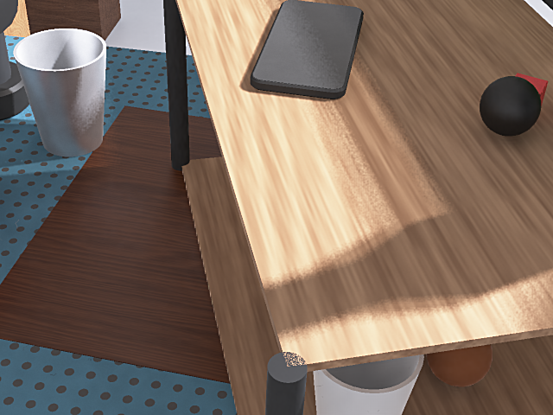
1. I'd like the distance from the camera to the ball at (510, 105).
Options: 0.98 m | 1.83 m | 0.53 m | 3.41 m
0.53 m
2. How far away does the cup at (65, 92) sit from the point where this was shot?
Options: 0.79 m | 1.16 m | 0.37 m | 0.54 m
0.79 m
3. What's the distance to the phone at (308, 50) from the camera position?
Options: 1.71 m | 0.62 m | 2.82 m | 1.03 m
0.62 m
